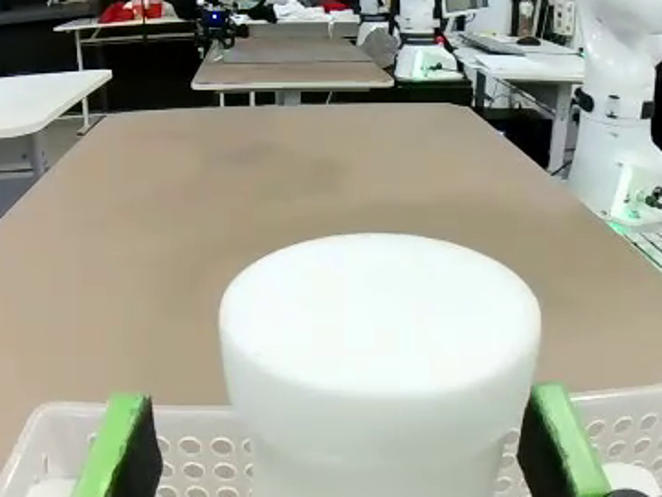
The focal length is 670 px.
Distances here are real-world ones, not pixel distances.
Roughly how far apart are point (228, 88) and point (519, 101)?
165.7cm

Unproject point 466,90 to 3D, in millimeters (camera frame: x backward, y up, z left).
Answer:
(-2017, 494, -427)

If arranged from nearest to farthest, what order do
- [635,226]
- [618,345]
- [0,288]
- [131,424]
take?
[131,424]
[618,345]
[0,288]
[635,226]

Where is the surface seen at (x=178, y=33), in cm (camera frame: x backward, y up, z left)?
(-398.2, 135.3, 96.9)

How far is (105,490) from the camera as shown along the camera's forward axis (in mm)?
106

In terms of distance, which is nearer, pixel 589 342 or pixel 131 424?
pixel 131 424

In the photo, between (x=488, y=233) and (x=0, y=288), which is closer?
(x=0, y=288)

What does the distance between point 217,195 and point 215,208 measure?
0.040 metres

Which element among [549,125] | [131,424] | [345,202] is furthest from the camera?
[549,125]

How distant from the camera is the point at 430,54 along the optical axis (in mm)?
2005

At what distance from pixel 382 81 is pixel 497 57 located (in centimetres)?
55.1

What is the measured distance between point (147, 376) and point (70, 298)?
0.122 m

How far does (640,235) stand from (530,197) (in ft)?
1.122

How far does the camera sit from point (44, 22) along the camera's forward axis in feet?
14.055

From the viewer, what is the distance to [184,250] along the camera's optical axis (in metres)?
0.537

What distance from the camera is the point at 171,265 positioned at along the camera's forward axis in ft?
1.682

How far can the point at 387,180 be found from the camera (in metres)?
0.706

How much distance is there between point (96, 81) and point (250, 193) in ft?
2.872

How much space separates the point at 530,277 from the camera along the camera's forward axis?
19.43 inches

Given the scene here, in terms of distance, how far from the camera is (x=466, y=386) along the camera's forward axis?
0.295 ft

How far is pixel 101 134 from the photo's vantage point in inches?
35.36

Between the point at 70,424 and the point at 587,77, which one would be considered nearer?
the point at 70,424

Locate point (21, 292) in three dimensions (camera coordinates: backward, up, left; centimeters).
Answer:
(-46.2, -3.5, 23.3)
